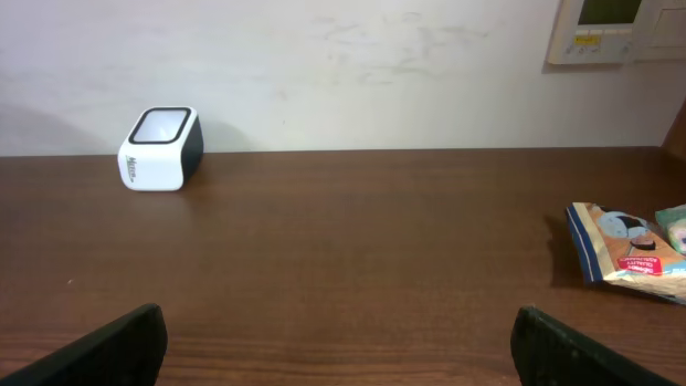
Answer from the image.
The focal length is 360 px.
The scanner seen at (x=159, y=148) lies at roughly 489 millimetres from the camera.
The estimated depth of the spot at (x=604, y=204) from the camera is 474 millimetres.
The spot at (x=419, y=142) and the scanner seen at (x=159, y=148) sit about 413 millimetres from each other.
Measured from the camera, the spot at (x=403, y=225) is 436 millimetres away.
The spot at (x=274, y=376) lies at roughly 265 millimetres from the camera.
